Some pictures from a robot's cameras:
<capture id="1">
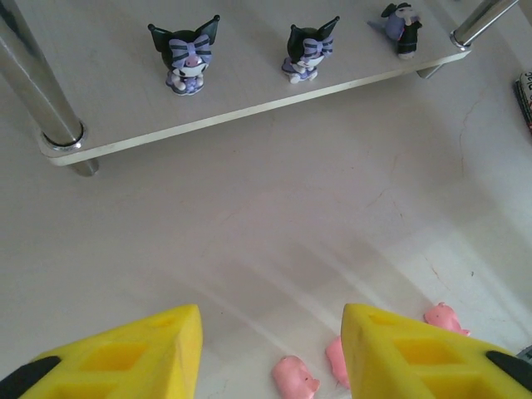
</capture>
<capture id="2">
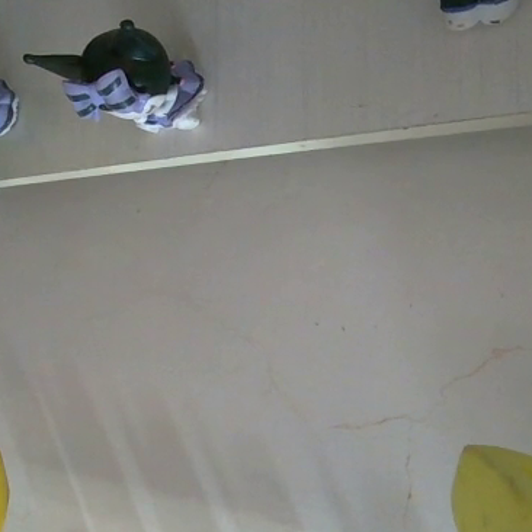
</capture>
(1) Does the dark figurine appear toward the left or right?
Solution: Left
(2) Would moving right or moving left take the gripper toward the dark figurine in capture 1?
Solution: Left
